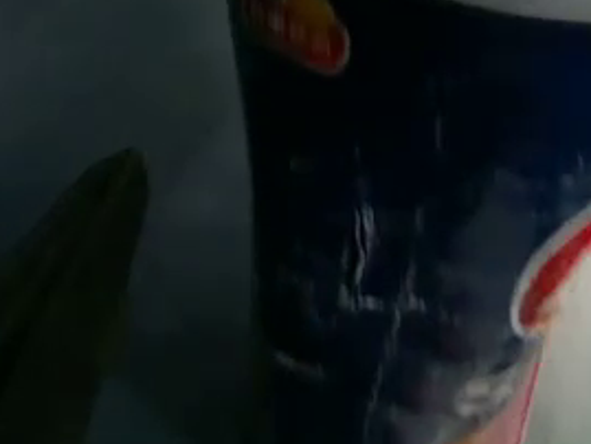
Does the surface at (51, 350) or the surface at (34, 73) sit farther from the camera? The surface at (34, 73) lies farther out.
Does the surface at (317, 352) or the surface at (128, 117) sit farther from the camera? The surface at (128, 117) lies farther out.
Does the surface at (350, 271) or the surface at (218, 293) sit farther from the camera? The surface at (218, 293) lies farther out.
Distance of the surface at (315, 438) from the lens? 0.159 m from the camera.
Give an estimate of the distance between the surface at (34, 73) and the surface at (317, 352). About 0.260 m.
